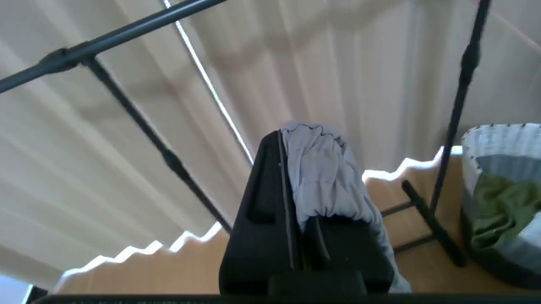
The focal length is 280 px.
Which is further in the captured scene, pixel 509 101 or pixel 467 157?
pixel 509 101

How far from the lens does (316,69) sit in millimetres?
858

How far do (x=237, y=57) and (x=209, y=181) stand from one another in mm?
532

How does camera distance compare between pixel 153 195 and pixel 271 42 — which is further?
pixel 153 195

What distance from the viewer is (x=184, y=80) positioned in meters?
0.81

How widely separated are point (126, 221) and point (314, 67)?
3.470ft

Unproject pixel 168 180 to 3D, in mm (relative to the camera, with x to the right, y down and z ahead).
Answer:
(-390, 120, 1105)

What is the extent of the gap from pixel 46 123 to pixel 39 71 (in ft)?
1.77

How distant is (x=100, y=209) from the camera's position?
1165 mm

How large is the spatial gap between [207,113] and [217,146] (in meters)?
0.19

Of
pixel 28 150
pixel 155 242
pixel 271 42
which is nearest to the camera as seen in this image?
pixel 271 42

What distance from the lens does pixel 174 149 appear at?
3.093ft

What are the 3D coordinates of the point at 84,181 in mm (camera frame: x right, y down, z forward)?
(-680, 120, 1035)

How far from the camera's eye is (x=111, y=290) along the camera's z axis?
140.0cm

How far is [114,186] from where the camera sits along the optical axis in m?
1.10

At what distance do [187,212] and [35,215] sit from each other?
1.978ft

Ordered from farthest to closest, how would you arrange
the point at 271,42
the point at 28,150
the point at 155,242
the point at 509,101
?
the point at 155,242 > the point at 509,101 > the point at 28,150 > the point at 271,42

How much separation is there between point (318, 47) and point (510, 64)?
724mm

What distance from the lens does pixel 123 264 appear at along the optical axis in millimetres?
1474

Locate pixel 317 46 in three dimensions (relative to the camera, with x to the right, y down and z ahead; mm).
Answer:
(148, -299, 798)

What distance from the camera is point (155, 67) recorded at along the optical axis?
2.590ft

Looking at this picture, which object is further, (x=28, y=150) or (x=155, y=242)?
(x=155, y=242)

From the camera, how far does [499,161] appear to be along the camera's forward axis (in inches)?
37.13
